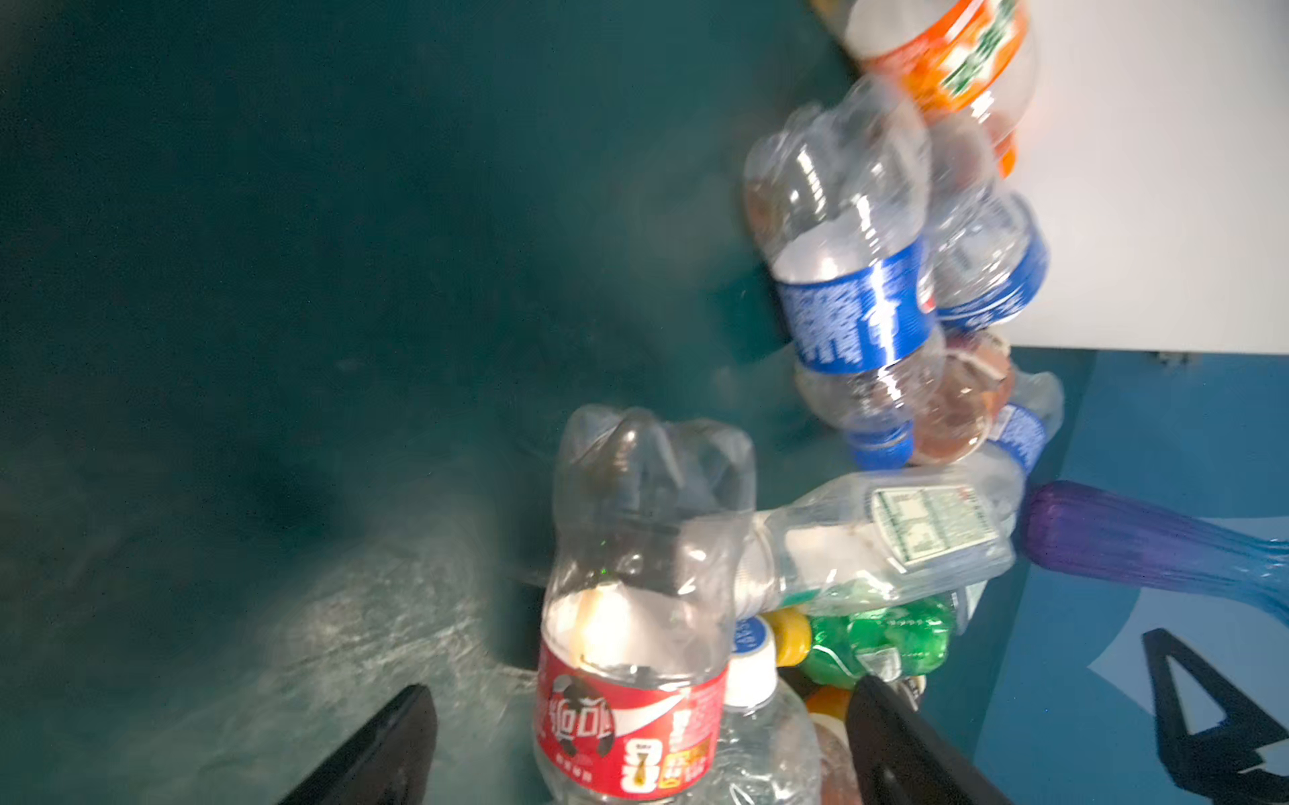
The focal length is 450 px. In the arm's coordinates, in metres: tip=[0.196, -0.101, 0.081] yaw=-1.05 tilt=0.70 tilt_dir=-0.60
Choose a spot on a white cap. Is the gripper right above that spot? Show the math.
White cap: pixel (754, 672)
Where the gripper would land: (504, 557)
Offset right in the image ~ 0.079 m
Offset up in the image ~ -0.051 m
Image right, in the arm's axes = (cos(yaw), sin(yaw)) = (cos(-1.05), sin(-1.05)) = (0.498, -0.867)
Image up, in the arm's axes = (-sin(yaw), cos(yaw)) = (0.867, 0.498)
Move = offset right * image right + offset up * image up = 0.079 * (0.498, -0.867) + (-0.051) * (0.867, 0.498) = (-0.005, -0.094) m
Target = tip + move = (0.196, -0.101) + (-0.005, -0.094) = (0.191, -0.195) m
Length of the move = sqrt((-0.005)**2 + (-0.094)**2) = 0.094 m
Lined up (within 0.02 m)? 0.094 >= 0.02, so no
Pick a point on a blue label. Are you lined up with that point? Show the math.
Blue label: pixel (861, 323)
Where the gripper would land: (504, 557)
Offset right in the image ~ 0.122 m
Offset up in the image ~ 0.072 m
Image right, in the arm's axes = (cos(yaw), sin(yaw)) = (cos(-1.05), sin(-1.05)) = (0.498, -0.867)
Image up, in the arm's axes = (-sin(yaw), cos(yaw)) = (0.867, 0.498)
Move = offset right * image right + offset up * image up = 0.122 * (0.498, -0.867) + 0.072 * (0.867, 0.498) = (0.123, -0.070) m
Target = tip + move = (0.196, -0.101) + (0.123, -0.070) = (0.319, -0.171) m
Length of the move = sqrt(0.123**2 + (-0.070)**2) = 0.142 m
Lined up (within 0.02 m)? 0.142 >= 0.02, so no
